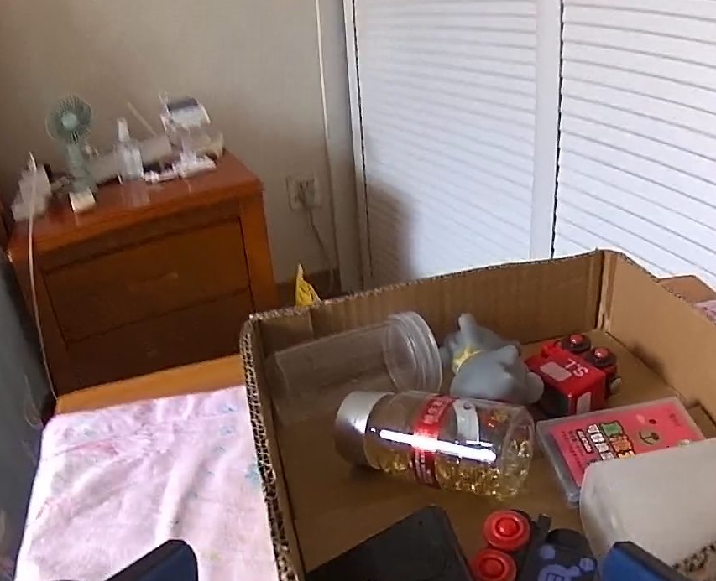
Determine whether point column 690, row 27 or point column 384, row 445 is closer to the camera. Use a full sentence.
Checking point column 690, row 27 against point column 384, row 445, the one with less depth is point column 384, row 445.

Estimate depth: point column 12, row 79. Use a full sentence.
From the viewpoint of this photo, point column 12, row 79 is 116.2 cm away.

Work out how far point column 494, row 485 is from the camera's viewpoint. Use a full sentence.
The image puts point column 494, row 485 at a depth of 26.7 cm.

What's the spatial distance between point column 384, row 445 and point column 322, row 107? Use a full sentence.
Taking depth into account, point column 384, row 445 and point column 322, row 107 are 134.2 cm apart.

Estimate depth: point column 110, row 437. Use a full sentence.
The distance from the camera to point column 110, row 437 is 38.5 cm.

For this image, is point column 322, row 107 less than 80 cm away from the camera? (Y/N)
N.

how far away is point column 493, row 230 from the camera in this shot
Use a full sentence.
In this image, the depth of point column 493, row 230 is roughly 105.4 cm.

